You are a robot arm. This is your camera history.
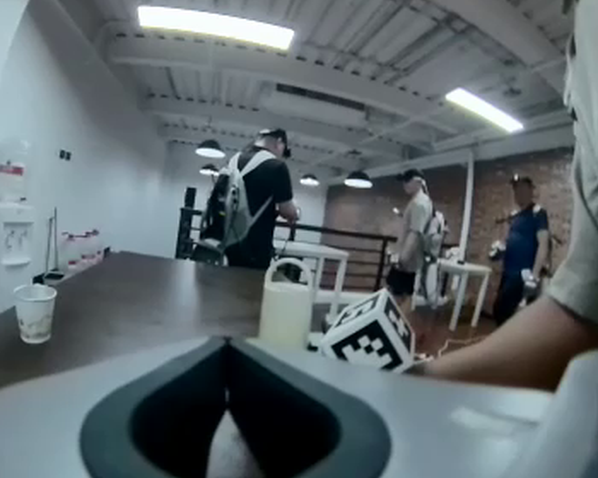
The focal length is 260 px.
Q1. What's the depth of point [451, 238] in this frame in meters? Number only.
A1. 3.98

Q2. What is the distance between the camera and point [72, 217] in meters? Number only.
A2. 2.02

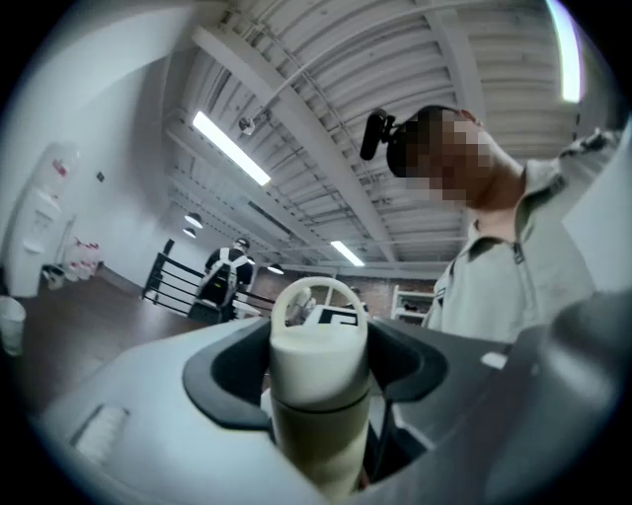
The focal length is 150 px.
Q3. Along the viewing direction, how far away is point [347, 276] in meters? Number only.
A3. 4.22

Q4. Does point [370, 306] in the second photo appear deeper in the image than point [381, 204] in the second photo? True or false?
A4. true

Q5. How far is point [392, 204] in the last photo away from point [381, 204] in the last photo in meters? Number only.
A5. 0.17

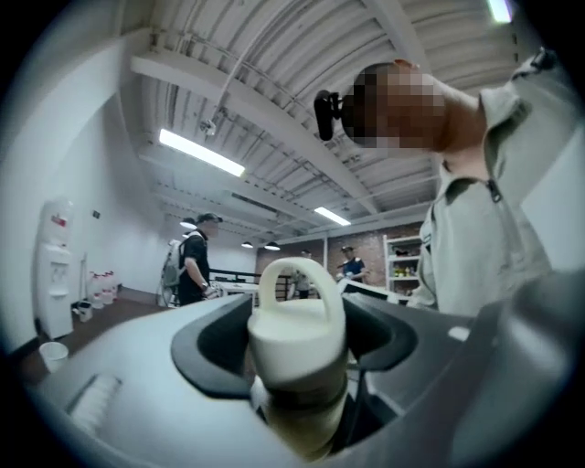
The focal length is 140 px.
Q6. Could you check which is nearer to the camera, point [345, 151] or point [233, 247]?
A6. point [345, 151]

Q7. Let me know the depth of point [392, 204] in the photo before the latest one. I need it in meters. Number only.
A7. 2.15

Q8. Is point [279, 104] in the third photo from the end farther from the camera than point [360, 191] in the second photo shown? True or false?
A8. true

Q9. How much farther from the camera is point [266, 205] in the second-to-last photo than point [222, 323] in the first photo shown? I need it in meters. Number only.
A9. 2.19

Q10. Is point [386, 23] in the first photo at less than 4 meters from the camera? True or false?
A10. true

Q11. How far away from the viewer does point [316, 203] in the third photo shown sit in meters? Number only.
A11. 3.55

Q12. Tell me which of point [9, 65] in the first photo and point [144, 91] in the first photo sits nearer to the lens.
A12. point [9, 65] in the first photo

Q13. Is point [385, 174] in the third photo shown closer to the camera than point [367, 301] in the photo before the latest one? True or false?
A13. true

